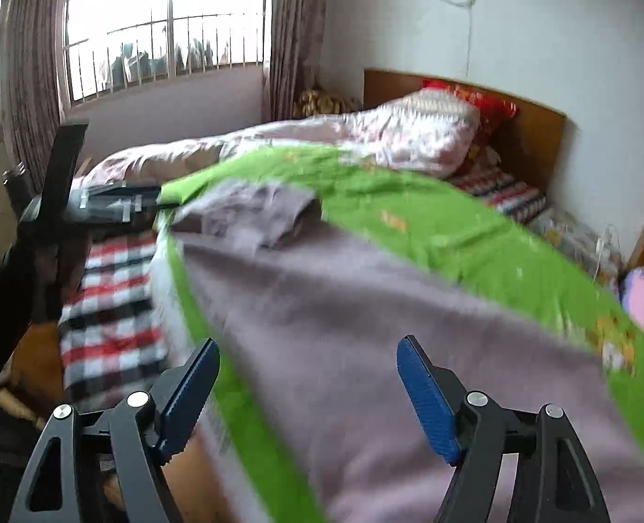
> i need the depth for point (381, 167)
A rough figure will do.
Around 61cm.
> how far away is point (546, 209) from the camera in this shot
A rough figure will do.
Around 110cm.
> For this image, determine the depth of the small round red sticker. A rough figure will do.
I can't find the small round red sticker in this picture.
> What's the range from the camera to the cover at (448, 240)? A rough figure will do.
Around 40cm.
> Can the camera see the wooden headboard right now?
Yep.
